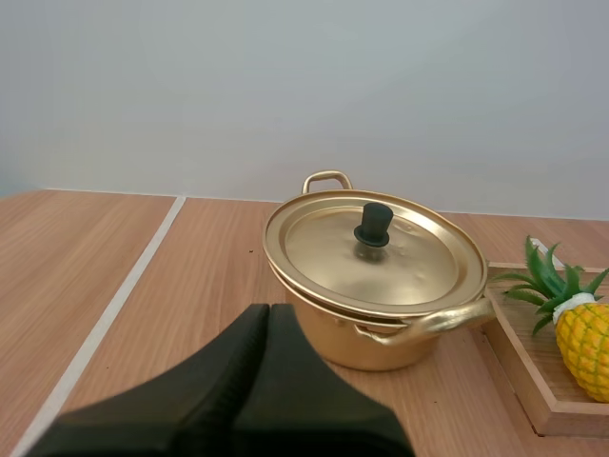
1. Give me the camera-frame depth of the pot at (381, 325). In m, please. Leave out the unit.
0.219
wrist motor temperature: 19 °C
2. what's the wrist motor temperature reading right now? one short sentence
the wrist motor is at 19 °C.
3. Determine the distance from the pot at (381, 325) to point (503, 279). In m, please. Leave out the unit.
0.210
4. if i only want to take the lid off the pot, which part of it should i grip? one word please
knob
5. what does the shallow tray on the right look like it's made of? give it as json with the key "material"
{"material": "wood"}
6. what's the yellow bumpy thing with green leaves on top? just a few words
a toy-like pineapple
